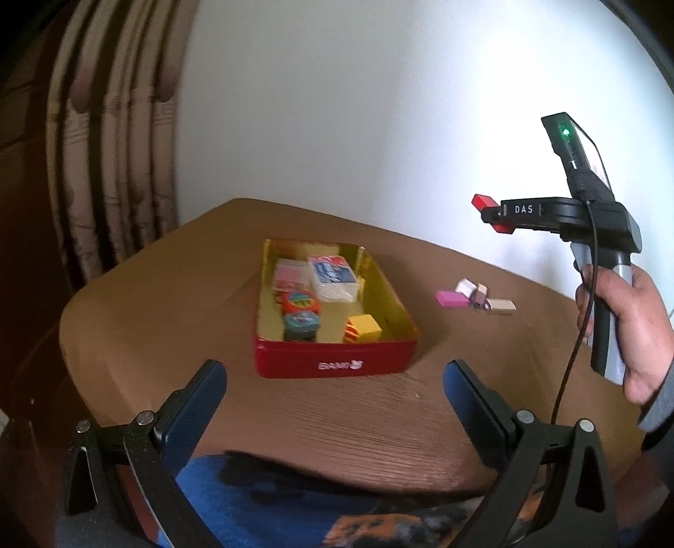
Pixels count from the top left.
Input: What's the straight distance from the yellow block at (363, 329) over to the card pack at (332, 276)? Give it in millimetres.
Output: Approximately 113mm.
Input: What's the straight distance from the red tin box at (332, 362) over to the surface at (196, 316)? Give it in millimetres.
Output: Approximately 203mm.
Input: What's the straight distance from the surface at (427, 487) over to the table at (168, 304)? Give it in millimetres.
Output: Approximately 408mm.
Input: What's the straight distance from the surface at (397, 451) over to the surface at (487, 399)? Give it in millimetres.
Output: Approximately 202mm.
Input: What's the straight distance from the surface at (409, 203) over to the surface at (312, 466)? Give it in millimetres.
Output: Approximately 642mm.
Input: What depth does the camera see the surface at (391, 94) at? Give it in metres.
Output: Approximately 0.520m.
